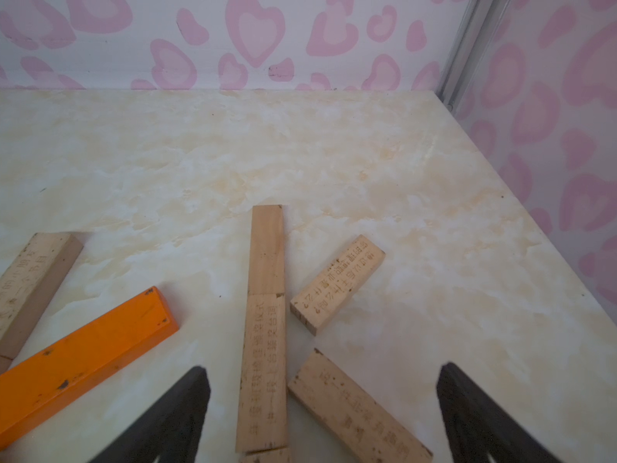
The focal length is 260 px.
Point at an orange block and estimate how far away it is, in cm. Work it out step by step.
Location: (40, 386)
Endpoints: (51, 345), (81, 394)
Apparent size = √((81 - 51)² + (394 - 345)²) = 57 px
Actual size ≈ 3.1 cm
Distance from the camera = focal length × actual size / apparent size = 260 × 3.1 / 57 = 14.1 cm
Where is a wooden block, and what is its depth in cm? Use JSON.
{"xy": [374, 436], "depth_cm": 12.9}
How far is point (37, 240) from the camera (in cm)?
18.0
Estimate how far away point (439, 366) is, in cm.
16.5
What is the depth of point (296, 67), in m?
0.373
